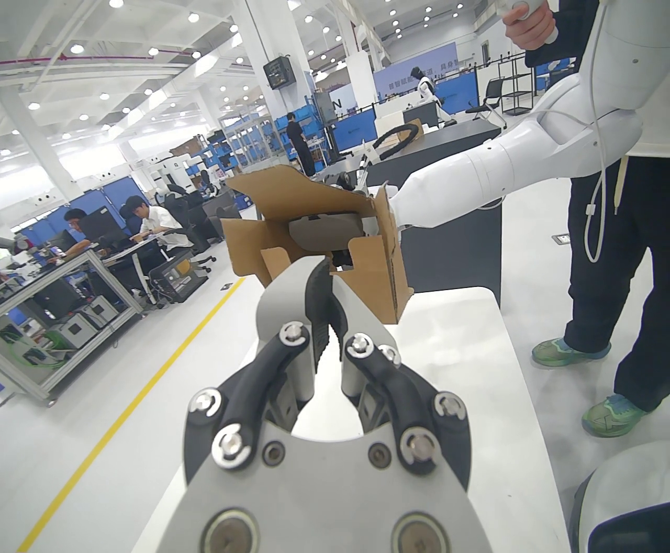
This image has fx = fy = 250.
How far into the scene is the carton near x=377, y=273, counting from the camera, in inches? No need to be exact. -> 7 in
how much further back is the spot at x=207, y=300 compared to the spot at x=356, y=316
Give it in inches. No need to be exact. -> 98 in
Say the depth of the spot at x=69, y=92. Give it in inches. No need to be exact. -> 168 in
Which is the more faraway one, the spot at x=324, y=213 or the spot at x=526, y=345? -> the spot at x=526, y=345
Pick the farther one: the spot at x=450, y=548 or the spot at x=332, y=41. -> the spot at x=332, y=41
